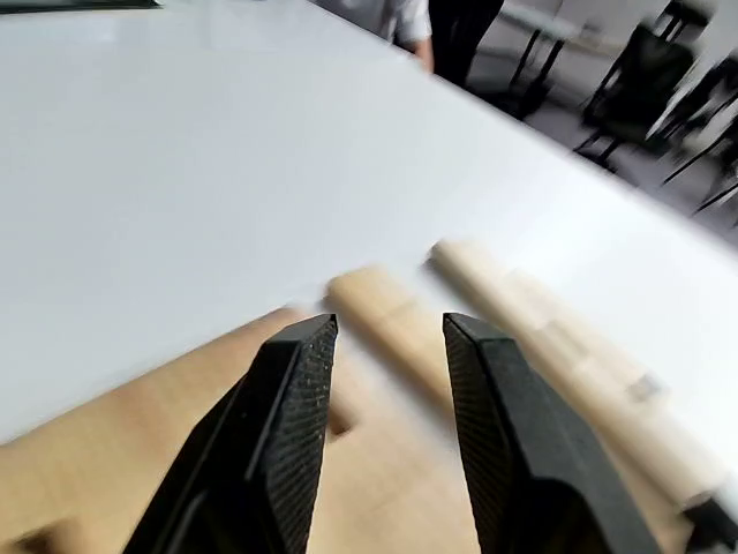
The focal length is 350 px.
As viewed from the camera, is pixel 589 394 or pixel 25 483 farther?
pixel 589 394

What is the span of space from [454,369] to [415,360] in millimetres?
95

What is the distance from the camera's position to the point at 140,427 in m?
0.128

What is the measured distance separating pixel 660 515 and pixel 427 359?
0.482ft

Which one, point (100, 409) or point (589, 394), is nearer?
point (100, 409)

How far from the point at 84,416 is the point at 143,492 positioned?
0.036 m

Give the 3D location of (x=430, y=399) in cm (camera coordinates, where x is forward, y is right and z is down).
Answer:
(18.2, 2.7, 5.2)

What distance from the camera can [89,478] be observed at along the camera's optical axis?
11.4 cm

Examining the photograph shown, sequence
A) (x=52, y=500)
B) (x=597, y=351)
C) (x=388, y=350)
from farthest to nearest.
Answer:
(x=597, y=351), (x=388, y=350), (x=52, y=500)

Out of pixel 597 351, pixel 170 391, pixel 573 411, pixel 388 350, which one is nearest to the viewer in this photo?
pixel 573 411

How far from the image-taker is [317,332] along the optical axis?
0.082 m

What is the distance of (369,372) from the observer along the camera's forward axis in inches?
7.59

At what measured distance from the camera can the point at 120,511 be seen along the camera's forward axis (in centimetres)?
11.1

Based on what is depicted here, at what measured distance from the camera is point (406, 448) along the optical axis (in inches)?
5.97

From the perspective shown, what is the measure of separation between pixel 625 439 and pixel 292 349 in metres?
0.216

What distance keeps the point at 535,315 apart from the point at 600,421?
77 millimetres

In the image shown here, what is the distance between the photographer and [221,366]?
6.01 inches

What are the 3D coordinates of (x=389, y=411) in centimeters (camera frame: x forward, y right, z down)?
(16.0, 0.4, 5.2)

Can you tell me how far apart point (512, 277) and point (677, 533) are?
0.176 m

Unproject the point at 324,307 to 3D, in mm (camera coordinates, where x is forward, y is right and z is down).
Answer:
(221, -35, 5)

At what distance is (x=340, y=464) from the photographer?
0.139 m

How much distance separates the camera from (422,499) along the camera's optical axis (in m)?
0.139
